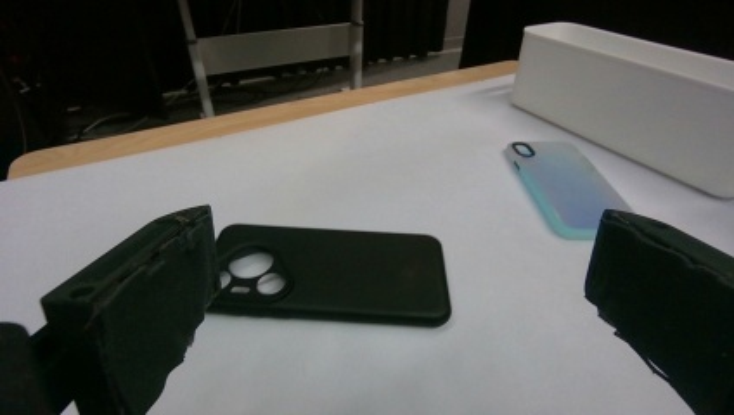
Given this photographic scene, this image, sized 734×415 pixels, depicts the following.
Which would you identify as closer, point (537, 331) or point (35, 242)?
point (537, 331)

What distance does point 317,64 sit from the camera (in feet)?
7.427

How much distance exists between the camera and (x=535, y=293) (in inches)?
10.09

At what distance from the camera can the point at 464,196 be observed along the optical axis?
0.342 metres

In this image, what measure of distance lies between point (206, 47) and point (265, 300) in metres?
1.605

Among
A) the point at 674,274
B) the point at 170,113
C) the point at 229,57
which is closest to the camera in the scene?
the point at 674,274

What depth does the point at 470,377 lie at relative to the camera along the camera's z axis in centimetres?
20.7

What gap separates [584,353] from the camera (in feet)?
0.726

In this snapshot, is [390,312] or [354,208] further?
[354,208]

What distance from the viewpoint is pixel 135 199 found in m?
0.317

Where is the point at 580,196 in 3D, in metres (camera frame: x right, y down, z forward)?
(0.192, -0.011, 0.336)

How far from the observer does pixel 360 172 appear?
0.365 m

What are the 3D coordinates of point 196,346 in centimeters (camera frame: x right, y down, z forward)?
(-9.8, 8.0, 21.5)

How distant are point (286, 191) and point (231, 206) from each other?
1.92 inches

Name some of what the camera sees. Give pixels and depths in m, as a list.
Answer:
- long white bin (632, 95): 0.374 m
- black phone case (334, 275): 0.248 m
- iridescent pink-blue phone case (568, 187): 0.345 m

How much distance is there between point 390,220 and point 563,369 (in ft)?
0.516

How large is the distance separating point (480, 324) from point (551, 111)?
0.330 metres

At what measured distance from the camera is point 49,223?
0.947 ft
